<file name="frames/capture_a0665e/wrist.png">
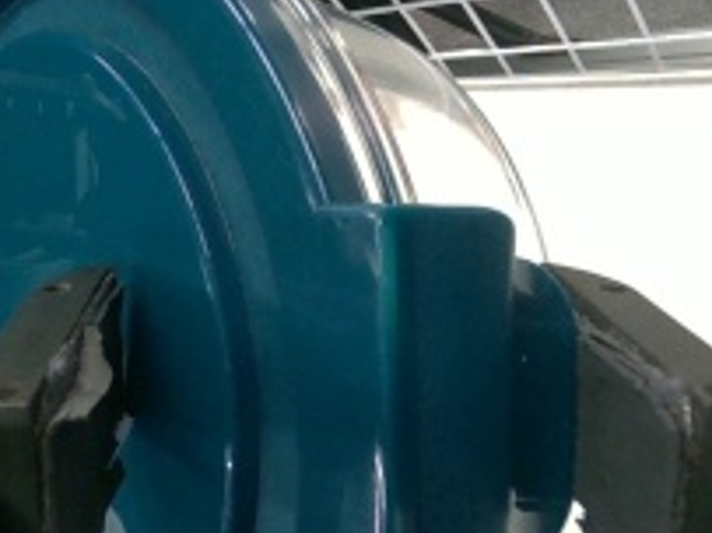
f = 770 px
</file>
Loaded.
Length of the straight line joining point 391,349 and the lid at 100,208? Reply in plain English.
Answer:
The distance is about 2.1 inches.
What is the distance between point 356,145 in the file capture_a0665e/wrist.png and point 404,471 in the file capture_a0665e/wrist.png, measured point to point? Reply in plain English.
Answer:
Approximately 1.2 inches.
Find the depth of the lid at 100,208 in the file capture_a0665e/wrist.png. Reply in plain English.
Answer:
Maybe 3.9 inches.
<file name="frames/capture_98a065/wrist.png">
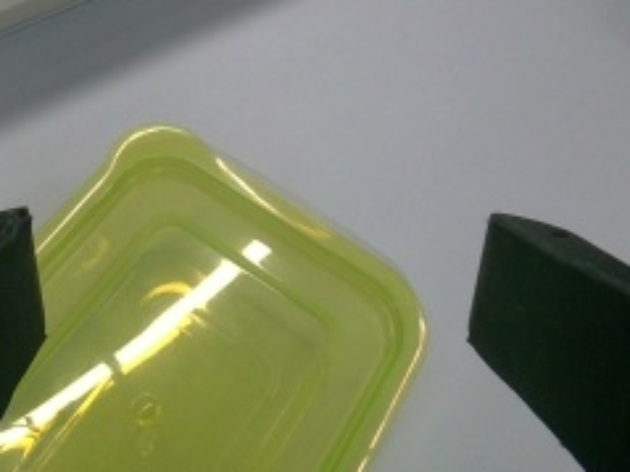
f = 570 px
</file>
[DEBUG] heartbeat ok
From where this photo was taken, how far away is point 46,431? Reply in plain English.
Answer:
I'd estimate 6.8 inches.
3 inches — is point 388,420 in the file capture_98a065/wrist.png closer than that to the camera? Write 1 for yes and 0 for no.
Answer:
0
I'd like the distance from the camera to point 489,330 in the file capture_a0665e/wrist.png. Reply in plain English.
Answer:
Depth: 2.8 inches.
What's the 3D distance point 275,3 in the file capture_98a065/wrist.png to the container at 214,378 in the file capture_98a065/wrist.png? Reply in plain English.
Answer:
I get 7.6 inches.
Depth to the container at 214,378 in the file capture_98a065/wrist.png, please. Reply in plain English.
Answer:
I'd estimate 7.7 inches.
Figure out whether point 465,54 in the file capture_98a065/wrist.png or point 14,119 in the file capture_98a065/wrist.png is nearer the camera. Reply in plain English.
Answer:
It looks like point 14,119 in the file capture_98a065/wrist.png is nearer.
